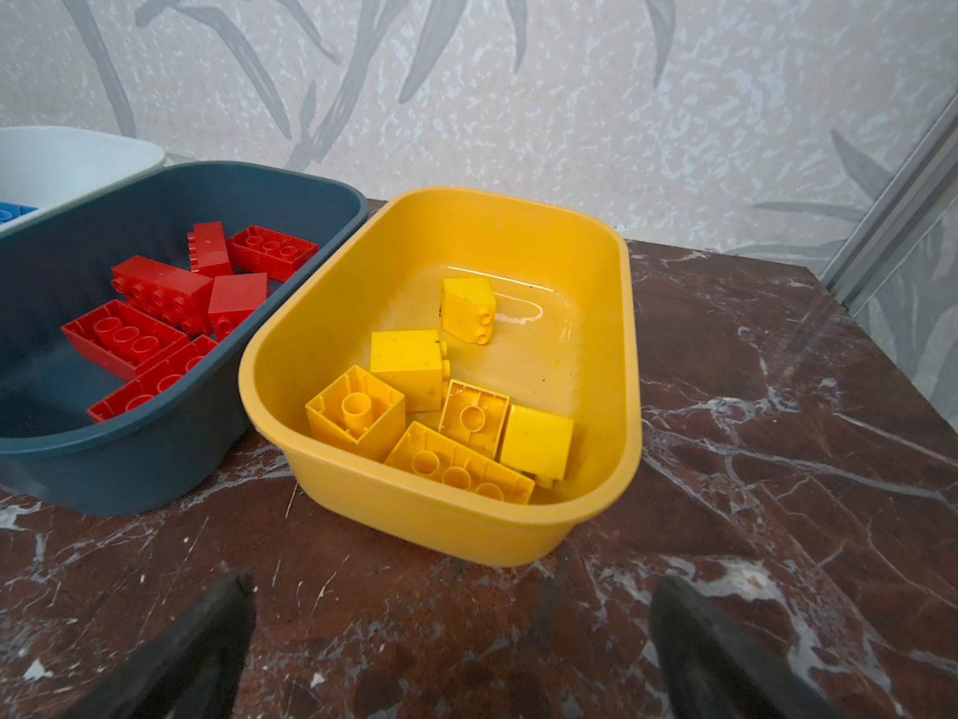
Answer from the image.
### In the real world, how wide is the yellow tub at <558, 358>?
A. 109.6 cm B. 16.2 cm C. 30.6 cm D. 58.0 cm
B

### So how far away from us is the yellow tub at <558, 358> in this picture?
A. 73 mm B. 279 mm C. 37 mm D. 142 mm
B

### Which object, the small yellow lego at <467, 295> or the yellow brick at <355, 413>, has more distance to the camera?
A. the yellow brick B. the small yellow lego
B

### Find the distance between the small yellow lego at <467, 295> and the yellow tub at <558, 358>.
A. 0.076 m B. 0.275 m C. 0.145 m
A

